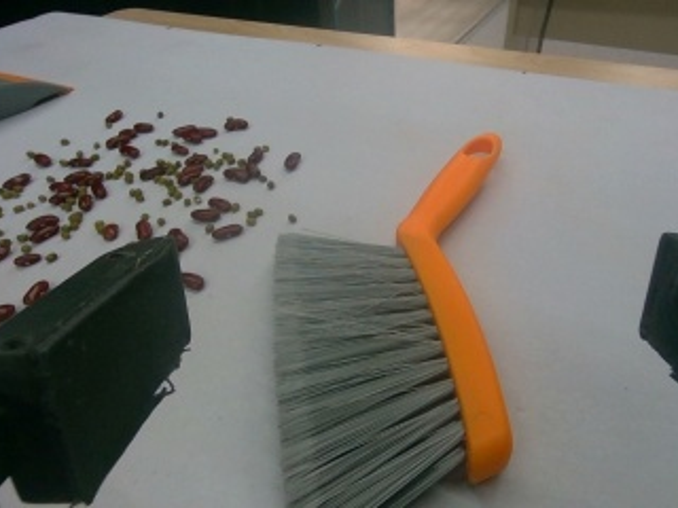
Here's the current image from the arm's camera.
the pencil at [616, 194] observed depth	can't see any pencil
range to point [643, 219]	229 millimetres
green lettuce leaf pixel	not in frame
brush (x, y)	[452, 318]
